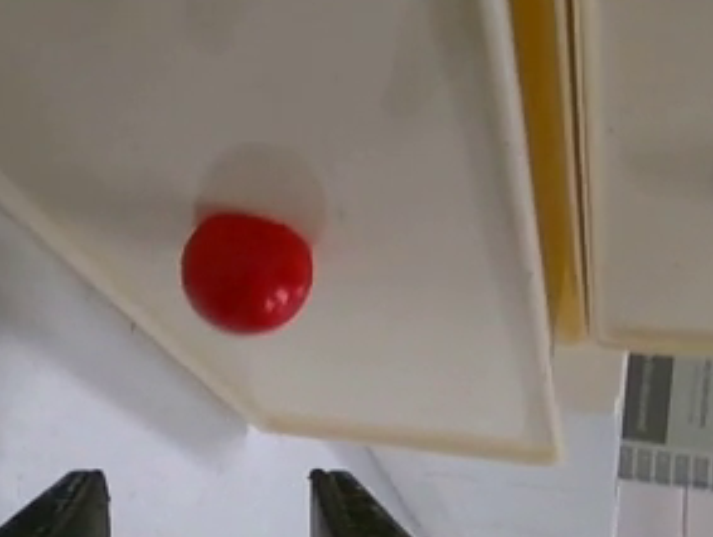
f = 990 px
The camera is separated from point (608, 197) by 18.4 cm.
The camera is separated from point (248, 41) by 10.8 cm.
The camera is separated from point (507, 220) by 13.5 cm.
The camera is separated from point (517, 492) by 40.3 cm.
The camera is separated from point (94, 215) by 15.1 cm.
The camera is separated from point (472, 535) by 49.0 cm.
